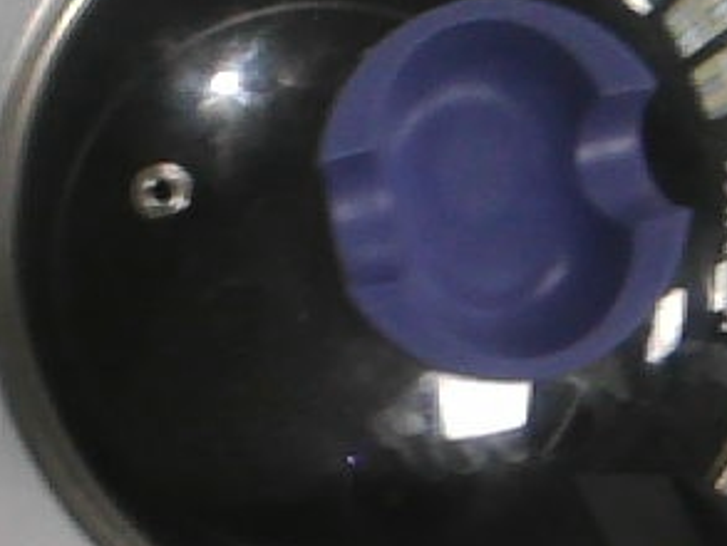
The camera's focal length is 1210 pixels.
I'm wondering how far the point at <509, 246> is from the point at <346, 264>.
A) 4.0 centimeters
B) 2.6 centimeters
B

the depth at the point at <346, 264>?
A) 11.6 centimeters
B) 7.2 centimeters
C) 18.6 centimeters
C

how far the point at <532, 326> from the point at <467, 112>
A) 3.4 centimeters
B) 5.8 centimeters
A

Kindly provide the distance between the point at <477, 371> and the point at <398, 110>.
A) 6.8 centimeters
B) 4.2 centimeters
B

How far is the point at <467, 112> from me, looking through this camera?
A) 19.2 centimeters
B) 35.8 centimeters
A

depth of the point at <477, 371>
A) 18.7 centimeters
B) 61.5 centimeters
C) 111.6 centimeters
D) 33.9 centimeters
A

